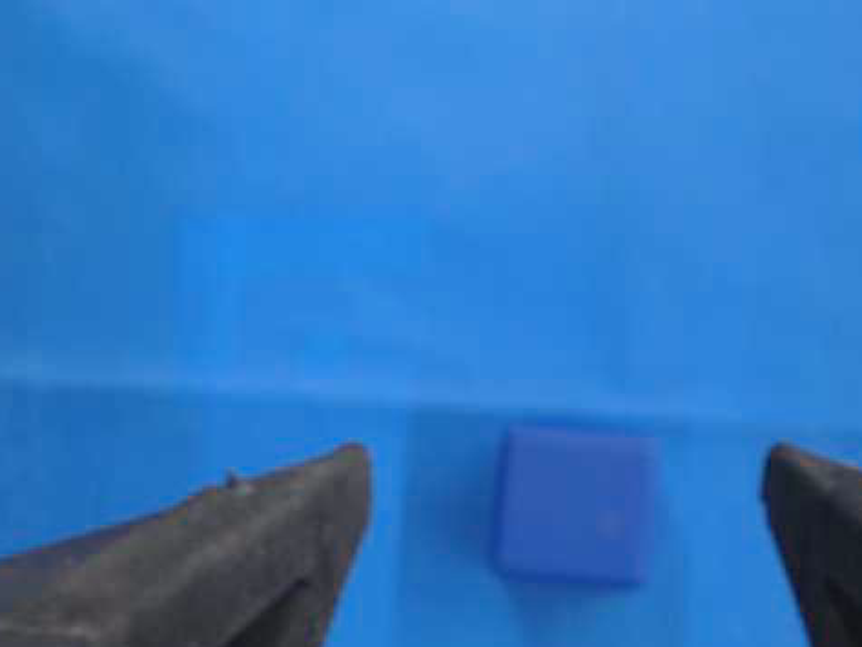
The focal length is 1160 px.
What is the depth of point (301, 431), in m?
0.329
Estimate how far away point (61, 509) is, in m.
0.325
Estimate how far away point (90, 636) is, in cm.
9.3
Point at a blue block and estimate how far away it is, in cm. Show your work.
Position in the image: (571, 505)
Endpoints: (493, 500), (657, 509)
Size in the image = √((657 - 493)² + (509 - 500)²) = 164 px
True size ≈ 4.1 cm
Depth = focal length · true size / size in the image = 1160 · 4.1 / 164 = 29.0 cm
